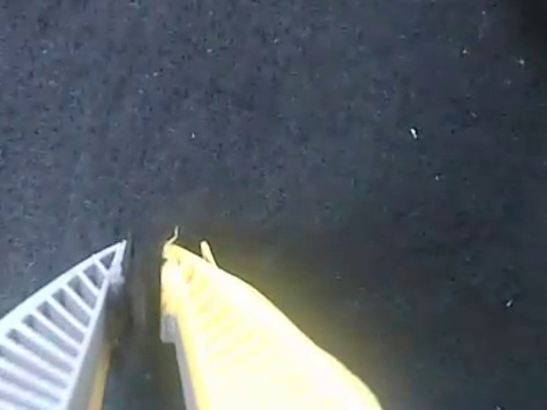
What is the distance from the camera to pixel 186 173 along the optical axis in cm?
15.0

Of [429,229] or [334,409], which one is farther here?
[429,229]

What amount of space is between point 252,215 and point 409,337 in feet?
0.153

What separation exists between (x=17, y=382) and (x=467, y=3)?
133 mm

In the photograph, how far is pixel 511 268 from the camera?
159mm

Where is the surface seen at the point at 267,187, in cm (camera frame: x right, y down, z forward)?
(-0.1, -0.4, 15.3)

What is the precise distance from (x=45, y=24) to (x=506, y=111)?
114mm

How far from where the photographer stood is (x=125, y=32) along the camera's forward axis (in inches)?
5.89

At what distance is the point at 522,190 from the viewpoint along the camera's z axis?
160 mm

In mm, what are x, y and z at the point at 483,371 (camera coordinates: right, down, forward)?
(49, 39, 158)

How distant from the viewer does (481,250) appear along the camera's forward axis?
6.23 inches

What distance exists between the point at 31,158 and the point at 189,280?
0.185 feet

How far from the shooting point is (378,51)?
157mm

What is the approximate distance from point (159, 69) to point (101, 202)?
3.5 centimetres

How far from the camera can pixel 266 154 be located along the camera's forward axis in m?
0.153

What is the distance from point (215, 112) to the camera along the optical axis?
5.97 inches

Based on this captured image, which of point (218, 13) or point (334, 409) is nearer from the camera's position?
point (334, 409)

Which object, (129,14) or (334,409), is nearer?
(334,409)

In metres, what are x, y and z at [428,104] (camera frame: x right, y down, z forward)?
(0.037, -0.025, 0.158)

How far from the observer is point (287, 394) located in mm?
89

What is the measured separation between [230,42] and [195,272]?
0.062 metres
